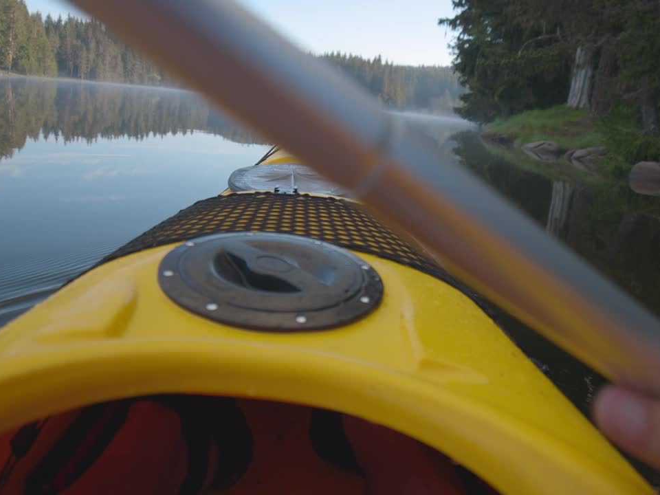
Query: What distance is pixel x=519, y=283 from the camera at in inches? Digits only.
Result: 17.4
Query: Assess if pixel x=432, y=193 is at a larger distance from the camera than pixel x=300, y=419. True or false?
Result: False
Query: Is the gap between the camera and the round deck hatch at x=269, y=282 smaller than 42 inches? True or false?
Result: True
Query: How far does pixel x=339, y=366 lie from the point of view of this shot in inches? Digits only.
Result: 19.4
